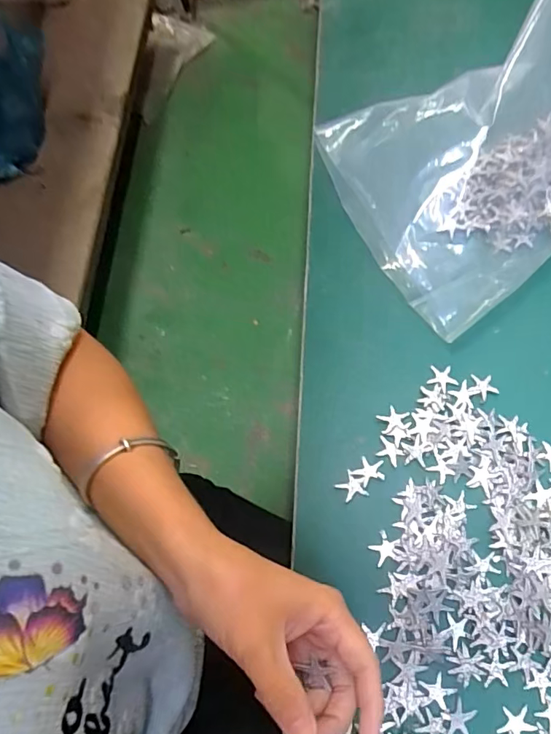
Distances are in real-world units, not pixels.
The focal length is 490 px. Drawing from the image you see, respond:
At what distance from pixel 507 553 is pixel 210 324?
107.1 centimetres

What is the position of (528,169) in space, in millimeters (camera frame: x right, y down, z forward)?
(218, -161, 406)

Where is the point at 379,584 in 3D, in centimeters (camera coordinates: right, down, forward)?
(7.4, 15.1, 30.6)

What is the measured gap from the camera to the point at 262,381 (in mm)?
1172

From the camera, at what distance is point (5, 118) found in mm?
1337

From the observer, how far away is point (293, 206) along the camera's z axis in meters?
1.388

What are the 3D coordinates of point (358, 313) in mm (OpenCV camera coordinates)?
(77, -38, 409)

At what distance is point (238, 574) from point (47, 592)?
8.1cm

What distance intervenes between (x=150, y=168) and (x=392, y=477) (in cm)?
144.3

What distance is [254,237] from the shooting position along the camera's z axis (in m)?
1.414

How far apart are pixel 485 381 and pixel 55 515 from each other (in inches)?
11.40

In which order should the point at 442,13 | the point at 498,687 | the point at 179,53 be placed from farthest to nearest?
1. the point at 179,53
2. the point at 442,13
3. the point at 498,687

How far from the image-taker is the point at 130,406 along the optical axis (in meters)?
0.353

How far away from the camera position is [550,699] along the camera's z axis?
24.8 centimetres

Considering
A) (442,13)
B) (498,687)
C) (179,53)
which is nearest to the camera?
(498,687)

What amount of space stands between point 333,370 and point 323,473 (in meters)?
0.088

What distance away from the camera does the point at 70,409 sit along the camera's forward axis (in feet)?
1.111

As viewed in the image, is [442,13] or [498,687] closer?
[498,687]

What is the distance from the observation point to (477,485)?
31.9cm

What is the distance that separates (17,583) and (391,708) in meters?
0.221

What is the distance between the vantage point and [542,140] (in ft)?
1.341

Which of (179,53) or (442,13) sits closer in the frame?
(442,13)
